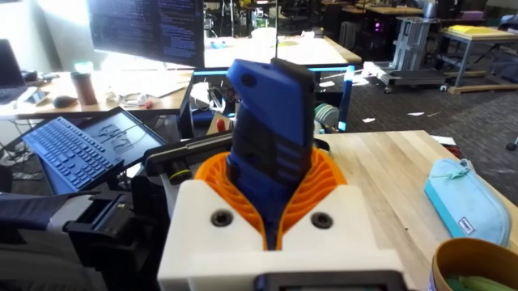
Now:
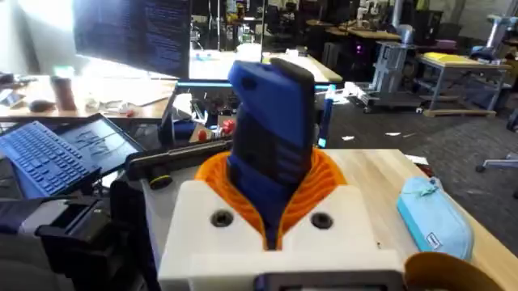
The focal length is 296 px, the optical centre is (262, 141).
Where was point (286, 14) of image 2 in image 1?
out of view
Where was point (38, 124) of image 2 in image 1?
[62, 120]
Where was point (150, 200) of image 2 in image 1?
[170, 194]
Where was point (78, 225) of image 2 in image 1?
[103, 220]
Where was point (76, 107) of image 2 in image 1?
[97, 101]
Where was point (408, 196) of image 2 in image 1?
[436, 180]
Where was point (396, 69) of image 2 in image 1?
[419, 45]
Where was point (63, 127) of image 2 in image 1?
[86, 121]
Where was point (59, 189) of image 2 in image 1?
[85, 182]
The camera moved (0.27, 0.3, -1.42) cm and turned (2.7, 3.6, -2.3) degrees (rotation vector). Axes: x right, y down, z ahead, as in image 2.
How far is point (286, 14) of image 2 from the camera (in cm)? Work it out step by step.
Same point in image 1: out of view, so can't triangulate
Depth ≈ 526.7 cm
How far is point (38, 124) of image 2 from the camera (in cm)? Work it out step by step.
Same point in image 1: (62, 120)
Lens distortion: small
Without the rotation = (62, 120) rotated by (-2.7, -3.6, 2.3) degrees = (35, 125)
Shift in x = 35 − 38 = -3 px, too small to triangulate
Depth ≈ 105.0 cm
